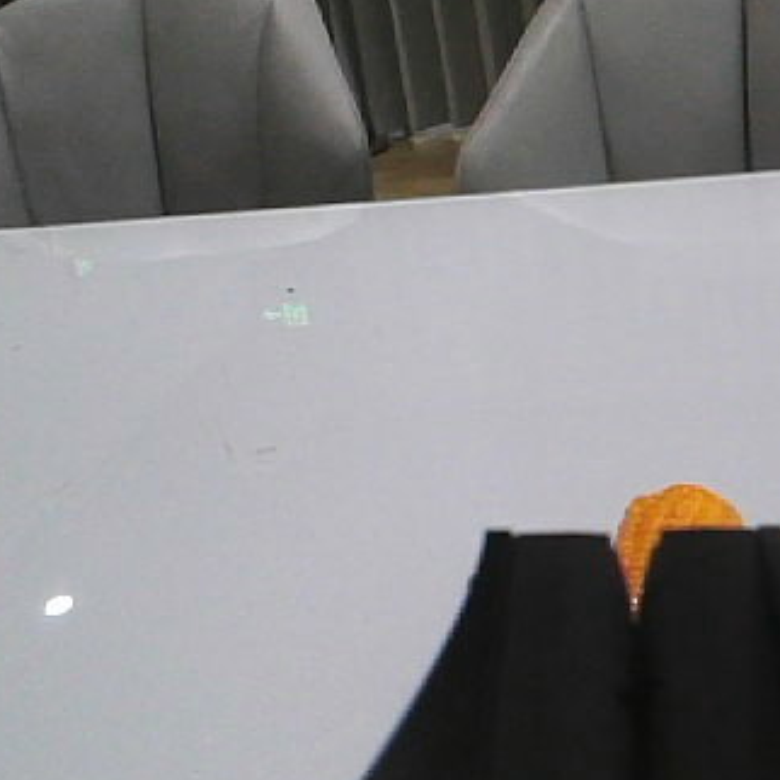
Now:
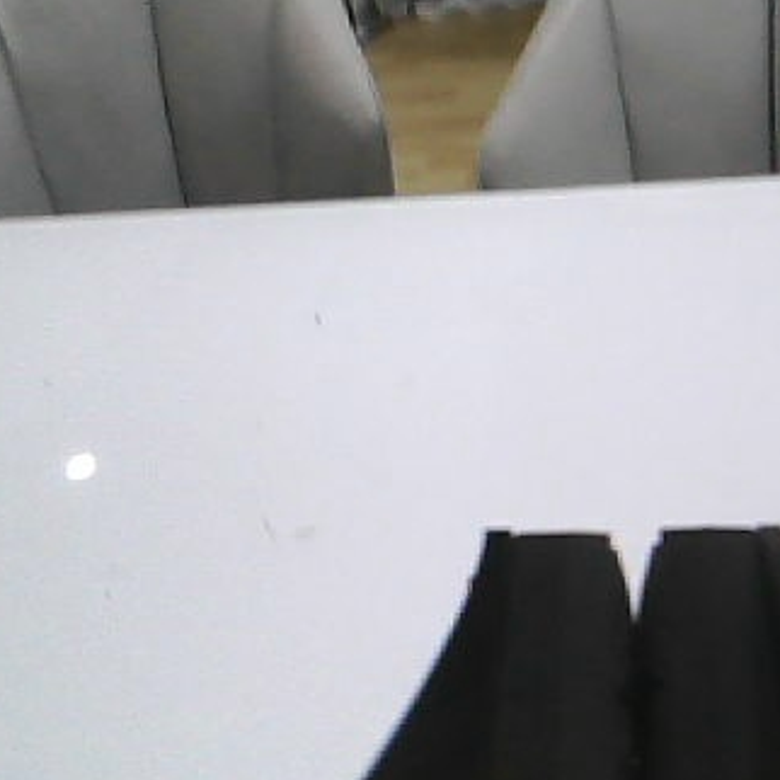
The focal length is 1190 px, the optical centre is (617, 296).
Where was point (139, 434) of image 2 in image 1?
[105, 377]
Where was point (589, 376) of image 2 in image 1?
[560, 319]
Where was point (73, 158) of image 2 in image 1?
[61, 193]
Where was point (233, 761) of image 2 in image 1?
[180, 621]
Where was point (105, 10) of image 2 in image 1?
[99, 50]
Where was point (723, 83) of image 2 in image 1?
[698, 100]
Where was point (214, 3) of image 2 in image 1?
[205, 41]
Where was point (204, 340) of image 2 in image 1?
[177, 305]
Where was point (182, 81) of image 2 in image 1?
[172, 118]
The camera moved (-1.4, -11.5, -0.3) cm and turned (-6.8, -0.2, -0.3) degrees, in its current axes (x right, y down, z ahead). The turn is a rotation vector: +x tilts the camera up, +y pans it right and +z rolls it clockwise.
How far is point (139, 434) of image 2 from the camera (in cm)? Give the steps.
Same point in image 1: (105, 377)
Lens distortion: small
Without the rotation = (105, 377) rotated by (6.8, 0.2, 0.3) degrees = (110, 233)
Shift in y = 233 - 434 = -201 px
Pixels from centre = 233 - 296 = -63 px
Depth = (focal length * move down - pixels from centre * move ahead) / shift = (1190 * (-11.5) - (-63) * (-0.3)) / (-201) = (-13685 - 18.9) / (-201) = -13703.9 / (-201) = 68.2 cm
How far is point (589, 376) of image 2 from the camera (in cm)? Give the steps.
Same point in image 1: (560, 319)
Lens distortion: small
Without the rotation = (560, 319) rotated by (6.8, 0.2, 0.3) degrees = (564, 177)
Shift in y = 177 - 376 = -199 px
Pixels from centre = 177 - 296 = -119 px
Depth = (focal length * move down - pixels from centre * move ahead) / shift = (1190 * (-11.5) - (-119) * (-0.3)) / (-199) = (-13685 - 35.7) / (-199) = -13720.7 / (-199) = 68.9 cm
